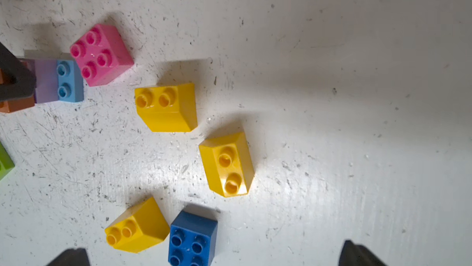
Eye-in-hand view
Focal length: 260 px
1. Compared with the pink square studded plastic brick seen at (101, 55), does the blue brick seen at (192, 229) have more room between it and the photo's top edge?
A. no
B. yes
B
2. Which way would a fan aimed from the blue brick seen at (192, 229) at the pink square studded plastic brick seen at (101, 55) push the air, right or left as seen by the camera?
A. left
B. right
A
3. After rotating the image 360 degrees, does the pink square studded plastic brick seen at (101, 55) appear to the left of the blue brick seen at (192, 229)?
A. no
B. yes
B
